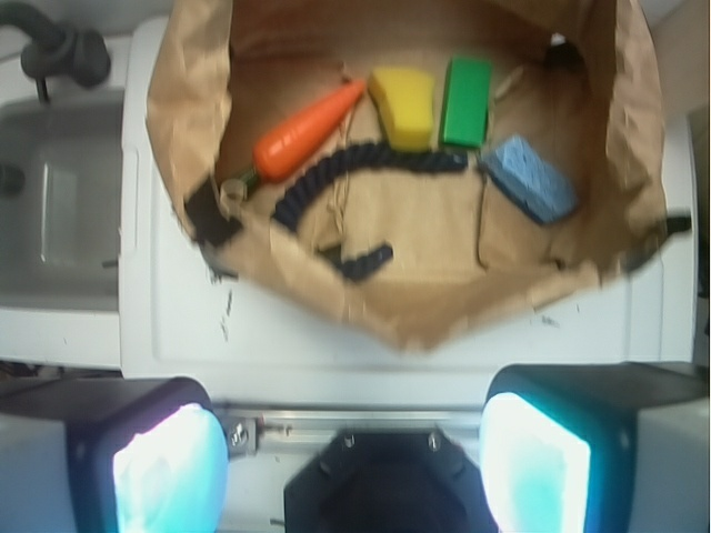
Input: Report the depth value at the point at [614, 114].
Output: 0.162 m
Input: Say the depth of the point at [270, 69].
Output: 0.266 m
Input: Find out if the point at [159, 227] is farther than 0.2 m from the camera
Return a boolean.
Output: true
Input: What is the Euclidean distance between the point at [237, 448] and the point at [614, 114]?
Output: 0.303 m
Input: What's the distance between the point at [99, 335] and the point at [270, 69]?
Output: 0.251 m
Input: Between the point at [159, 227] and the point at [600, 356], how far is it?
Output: 0.346 m
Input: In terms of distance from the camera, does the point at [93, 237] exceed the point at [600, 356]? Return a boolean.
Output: true
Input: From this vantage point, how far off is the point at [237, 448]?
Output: 0.259 m
